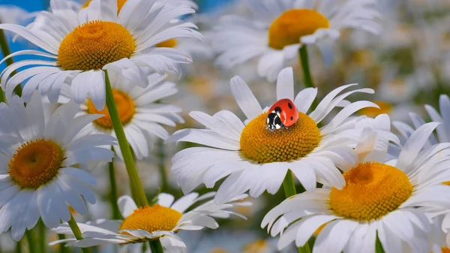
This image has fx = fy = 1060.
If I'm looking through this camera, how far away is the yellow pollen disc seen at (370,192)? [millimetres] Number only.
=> 206
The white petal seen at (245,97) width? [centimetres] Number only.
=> 0.4
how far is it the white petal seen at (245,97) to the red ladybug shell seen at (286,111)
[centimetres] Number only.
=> 3.1
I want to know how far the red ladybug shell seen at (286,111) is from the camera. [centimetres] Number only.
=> 22.4
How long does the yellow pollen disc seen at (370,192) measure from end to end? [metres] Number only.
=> 0.016
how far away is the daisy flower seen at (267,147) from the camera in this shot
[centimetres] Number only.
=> 22.5
